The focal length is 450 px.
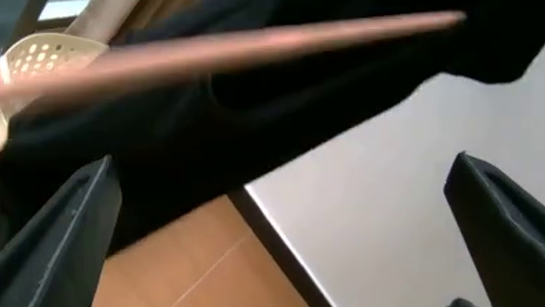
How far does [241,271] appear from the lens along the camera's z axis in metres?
1.545

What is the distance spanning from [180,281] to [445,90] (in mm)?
952

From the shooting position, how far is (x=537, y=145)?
1.186 m

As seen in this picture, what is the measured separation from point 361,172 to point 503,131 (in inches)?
16.24

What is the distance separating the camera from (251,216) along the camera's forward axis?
168.5 cm

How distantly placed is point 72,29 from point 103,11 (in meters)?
0.163

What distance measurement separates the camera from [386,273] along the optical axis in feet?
4.903

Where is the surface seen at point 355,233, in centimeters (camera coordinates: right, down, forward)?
(27.9, 27.2, 150.0)

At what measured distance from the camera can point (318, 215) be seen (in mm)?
1545

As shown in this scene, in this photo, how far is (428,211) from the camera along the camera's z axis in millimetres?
1364

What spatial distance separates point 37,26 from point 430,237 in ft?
4.523

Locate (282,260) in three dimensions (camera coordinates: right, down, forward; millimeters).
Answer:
(38, 410, 1669)

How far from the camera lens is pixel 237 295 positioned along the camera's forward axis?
1476mm

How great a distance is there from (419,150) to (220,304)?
2.560ft

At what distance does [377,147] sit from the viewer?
54.25 inches

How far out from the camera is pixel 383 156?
137.6 cm

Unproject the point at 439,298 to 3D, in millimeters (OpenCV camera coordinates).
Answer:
(543, 472, 1433)

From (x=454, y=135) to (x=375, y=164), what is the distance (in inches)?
9.71
